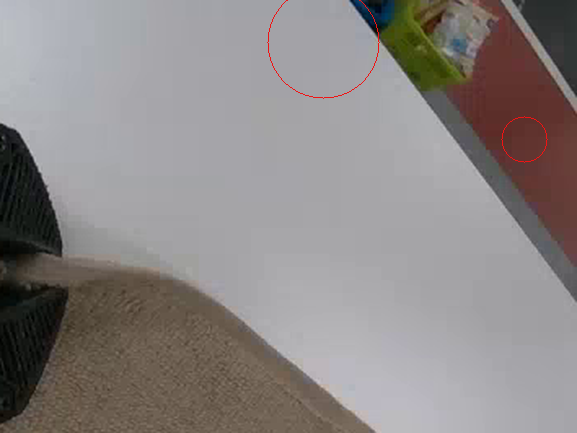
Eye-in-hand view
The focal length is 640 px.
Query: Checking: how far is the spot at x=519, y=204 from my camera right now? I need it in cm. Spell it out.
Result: Two hundred twenty-two centimetres
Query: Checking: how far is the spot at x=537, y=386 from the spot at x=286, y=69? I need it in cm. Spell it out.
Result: Twenty-three centimetres
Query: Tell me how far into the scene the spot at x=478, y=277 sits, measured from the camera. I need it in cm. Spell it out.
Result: Thirty-six centimetres
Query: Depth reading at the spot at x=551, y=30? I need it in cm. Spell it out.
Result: Three hundred two centimetres
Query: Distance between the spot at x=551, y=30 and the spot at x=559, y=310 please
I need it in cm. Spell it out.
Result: Two hundred ninety-five centimetres
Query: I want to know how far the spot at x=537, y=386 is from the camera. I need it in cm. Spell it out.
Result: Thirty-seven centimetres
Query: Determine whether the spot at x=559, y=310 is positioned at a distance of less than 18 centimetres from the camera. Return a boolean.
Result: False
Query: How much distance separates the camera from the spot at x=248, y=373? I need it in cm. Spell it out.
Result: Twenty-four centimetres
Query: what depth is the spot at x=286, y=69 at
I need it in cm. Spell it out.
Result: Thirty-two centimetres
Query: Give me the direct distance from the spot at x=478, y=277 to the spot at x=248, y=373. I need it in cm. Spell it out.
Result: Eighteen centimetres
